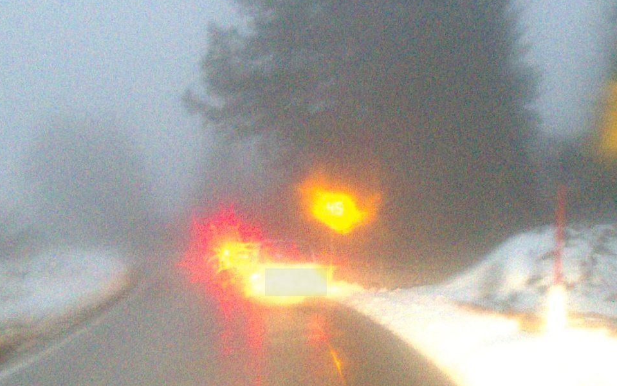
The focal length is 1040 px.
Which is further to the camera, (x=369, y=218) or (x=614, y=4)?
(x=369, y=218)

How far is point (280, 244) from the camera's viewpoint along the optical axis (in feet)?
70.6

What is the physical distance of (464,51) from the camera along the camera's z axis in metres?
27.5

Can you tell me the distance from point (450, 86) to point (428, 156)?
81.9 inches

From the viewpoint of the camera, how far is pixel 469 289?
1966cm

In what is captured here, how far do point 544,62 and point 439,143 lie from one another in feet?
63.1

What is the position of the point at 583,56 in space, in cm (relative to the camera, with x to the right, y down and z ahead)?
(212, -100, 798)

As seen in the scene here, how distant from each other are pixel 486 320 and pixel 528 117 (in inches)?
255

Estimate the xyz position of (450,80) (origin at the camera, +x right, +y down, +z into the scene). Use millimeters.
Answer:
(3754, -2839, 27360)

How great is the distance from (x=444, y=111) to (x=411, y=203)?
247 cm

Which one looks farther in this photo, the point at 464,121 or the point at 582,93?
the point at 464,121

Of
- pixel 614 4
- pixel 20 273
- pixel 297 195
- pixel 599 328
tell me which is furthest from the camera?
pixel 297 195

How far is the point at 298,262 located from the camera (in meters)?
21.2

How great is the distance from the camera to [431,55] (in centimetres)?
2764

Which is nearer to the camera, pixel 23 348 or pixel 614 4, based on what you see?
pixel 614 4

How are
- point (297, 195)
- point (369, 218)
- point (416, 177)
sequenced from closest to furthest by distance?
point (416, 177) < point (369, 218) < point (297, 195)

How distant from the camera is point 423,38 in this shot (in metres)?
27.9

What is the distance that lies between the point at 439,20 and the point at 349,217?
6841mm

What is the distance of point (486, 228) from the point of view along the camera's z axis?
87.9 ft

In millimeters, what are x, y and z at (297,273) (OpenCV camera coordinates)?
(-215, 1570, 21134)

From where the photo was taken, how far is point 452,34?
2766 cm

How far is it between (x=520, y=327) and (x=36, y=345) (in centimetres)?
690

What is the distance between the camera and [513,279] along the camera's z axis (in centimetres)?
1986
